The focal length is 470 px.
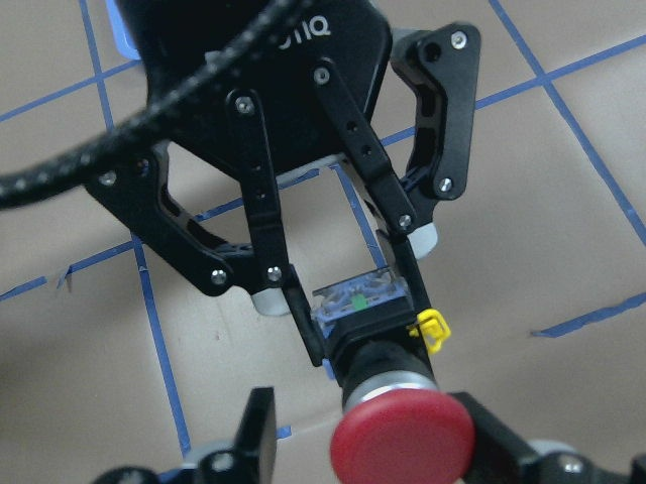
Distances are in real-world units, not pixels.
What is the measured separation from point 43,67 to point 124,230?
0.28 metres

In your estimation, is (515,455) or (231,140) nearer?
(515,455)

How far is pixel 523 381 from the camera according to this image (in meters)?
0.42

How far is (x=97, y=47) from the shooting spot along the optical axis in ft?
2.02

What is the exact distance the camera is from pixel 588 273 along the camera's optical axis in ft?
1.44

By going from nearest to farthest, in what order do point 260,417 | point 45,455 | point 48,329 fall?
point 260,417, point 45,455, point 48,329

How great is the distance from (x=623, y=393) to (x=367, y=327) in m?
0.36

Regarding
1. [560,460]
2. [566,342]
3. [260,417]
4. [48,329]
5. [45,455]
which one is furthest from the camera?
[48,329]

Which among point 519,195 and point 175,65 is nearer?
point 175,65

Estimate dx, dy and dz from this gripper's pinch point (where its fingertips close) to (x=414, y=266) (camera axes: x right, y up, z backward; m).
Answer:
(0.022, 0.048, -0.018)

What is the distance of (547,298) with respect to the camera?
1.434ft

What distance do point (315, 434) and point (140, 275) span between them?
0.25 m

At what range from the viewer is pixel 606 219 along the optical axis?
1.478 feet

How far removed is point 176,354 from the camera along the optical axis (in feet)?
1.56

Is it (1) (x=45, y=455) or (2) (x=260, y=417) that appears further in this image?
(1) (x=45, y=455)

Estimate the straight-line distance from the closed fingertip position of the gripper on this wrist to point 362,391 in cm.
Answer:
3.3

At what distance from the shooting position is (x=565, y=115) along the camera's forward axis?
1.606 ft

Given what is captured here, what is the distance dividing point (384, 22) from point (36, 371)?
0.51m

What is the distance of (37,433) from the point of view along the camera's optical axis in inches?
18.58

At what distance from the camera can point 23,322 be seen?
1.678 feet

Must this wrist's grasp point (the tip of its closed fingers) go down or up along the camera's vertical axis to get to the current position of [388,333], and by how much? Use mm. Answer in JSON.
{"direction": "up", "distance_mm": 27}

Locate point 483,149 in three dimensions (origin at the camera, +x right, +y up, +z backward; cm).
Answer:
(16.6, 9.7, -49.1)

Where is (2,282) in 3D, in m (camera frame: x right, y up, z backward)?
(-0.366, -0.046, -0.530)

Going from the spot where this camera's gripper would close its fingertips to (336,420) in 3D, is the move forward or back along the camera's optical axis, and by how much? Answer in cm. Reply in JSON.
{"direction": "forward", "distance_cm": 27.3}

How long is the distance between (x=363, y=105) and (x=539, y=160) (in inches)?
15.11

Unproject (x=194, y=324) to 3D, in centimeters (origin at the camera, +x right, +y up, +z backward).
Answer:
(-13.4, -8.4, -48.2)

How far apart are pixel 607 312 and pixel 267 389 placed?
0.39 meters
